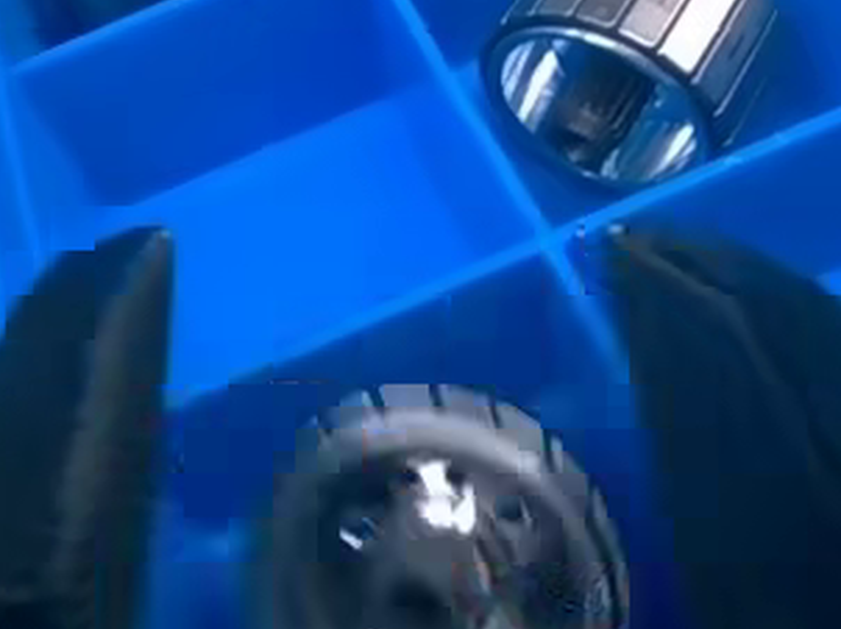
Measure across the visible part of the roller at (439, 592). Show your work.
True size ≈ 3.7 cm
Opposite edges: (252, 592), (627, 592)
Size in the image = 627 - 252 = 375 px
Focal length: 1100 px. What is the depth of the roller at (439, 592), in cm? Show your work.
Distance = focal length × true size / size in the image = 1100 × 3.7 / 375 = 10.9 cm
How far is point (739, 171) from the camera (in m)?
0.117
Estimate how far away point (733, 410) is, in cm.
7.7
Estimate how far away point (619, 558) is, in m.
0.101
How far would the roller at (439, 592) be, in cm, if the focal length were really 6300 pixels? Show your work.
Distance = focal length × true size / size in the image = 6300 × 3.7 / 375 = 62.2 cm
